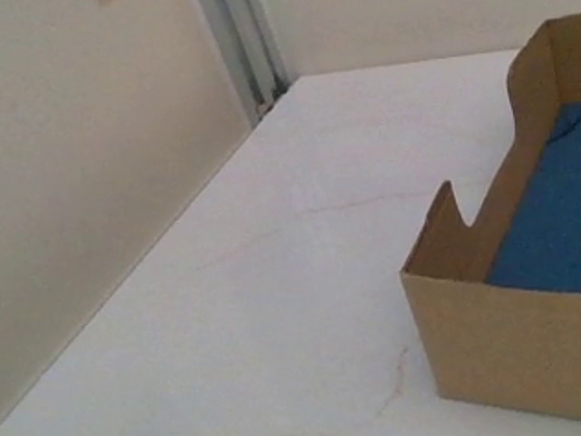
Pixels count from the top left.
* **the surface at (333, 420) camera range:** 27.2 cm.
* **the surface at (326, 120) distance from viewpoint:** 49.0 cm.
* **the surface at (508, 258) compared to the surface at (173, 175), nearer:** The surface at (508, 258).
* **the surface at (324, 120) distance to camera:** 49.1 cm.
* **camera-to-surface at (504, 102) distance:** 42.6 cm.
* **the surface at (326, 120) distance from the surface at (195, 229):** 12.4 cm.
